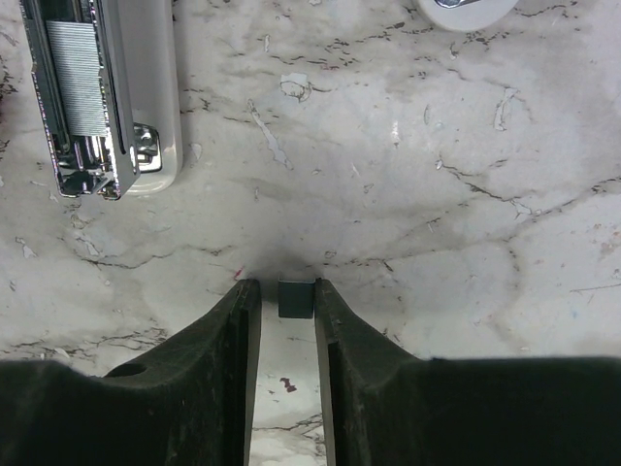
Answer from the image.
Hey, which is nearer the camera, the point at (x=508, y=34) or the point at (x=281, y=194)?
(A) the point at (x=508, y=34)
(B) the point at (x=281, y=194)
A
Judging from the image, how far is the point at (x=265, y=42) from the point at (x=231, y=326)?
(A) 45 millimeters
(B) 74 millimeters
B
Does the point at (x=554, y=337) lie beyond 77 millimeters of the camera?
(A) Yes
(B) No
A
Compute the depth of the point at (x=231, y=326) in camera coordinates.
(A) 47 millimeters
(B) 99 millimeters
B
